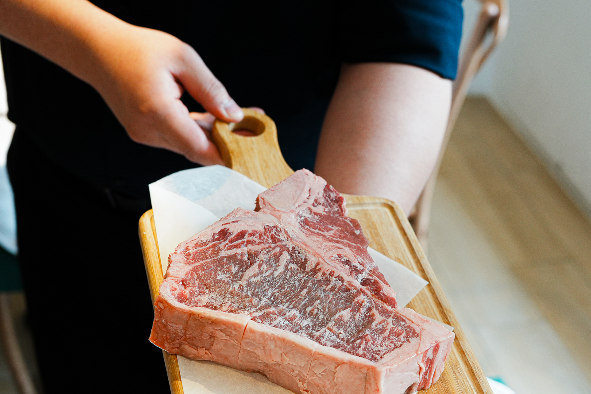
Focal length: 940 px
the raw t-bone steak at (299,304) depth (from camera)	80.6 centimeters.
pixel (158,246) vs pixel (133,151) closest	Pixel (158,246).
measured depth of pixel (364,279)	82.0 centimeters.
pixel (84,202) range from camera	118.9 centimeters.
